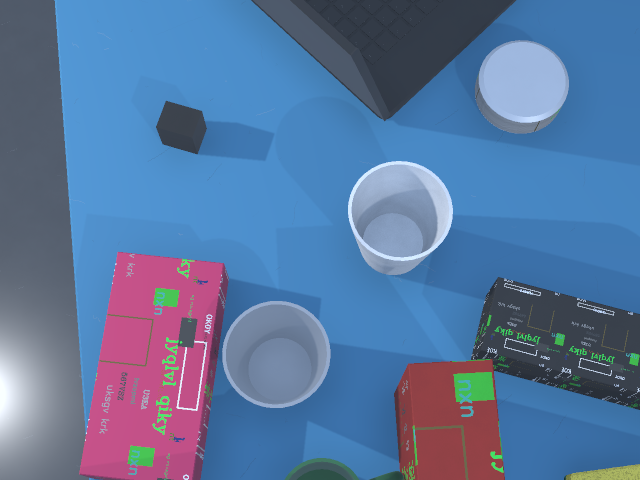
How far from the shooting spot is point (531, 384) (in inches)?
36.48

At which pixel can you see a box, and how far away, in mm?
(156, 369), 877 mm

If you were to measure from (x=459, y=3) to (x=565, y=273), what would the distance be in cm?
28.6

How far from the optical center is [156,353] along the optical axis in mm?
881

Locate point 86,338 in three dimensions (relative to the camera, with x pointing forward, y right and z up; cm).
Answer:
(93.9, -21.1, -8.9)

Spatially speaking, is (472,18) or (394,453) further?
(472,18)

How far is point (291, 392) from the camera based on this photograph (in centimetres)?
92.1

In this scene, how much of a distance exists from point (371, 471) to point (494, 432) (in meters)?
0.179

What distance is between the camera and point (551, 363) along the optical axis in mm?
862

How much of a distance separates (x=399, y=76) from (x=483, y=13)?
10.8 centimetres

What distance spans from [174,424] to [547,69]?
0.473 meters

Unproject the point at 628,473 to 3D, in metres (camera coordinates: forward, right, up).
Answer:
(0.878, 0.261, -0.198)

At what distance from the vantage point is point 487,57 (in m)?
0.982

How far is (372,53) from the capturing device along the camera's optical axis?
1.005 metres

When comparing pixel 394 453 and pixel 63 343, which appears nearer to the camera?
pixel 394 453

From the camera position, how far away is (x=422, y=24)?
1.015 metres

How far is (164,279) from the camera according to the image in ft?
2.950

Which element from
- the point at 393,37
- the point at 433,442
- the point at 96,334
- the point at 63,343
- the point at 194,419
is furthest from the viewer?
the point at 63,343
